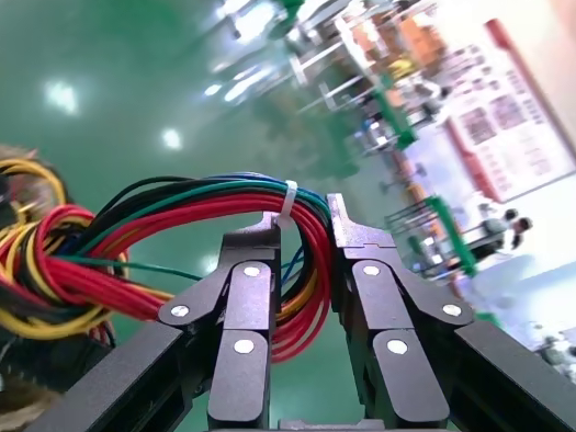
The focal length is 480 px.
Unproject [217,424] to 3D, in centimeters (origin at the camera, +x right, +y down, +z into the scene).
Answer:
(-1.1, 3.2, 7.4)

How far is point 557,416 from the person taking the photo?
0.074 meters

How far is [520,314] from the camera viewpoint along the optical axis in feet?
21.610

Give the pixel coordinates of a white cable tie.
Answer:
[289, 199]

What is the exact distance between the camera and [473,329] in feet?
0.306

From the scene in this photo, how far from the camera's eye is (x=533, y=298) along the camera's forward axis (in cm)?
655.3

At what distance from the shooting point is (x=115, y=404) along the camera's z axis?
0.077 m

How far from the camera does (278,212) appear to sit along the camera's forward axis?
0.137 metres

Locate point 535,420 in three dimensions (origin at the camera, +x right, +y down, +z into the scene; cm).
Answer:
(3.9, 3.3, 7.8)

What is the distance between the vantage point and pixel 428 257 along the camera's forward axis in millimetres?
6576

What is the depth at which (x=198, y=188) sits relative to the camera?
13.7cm
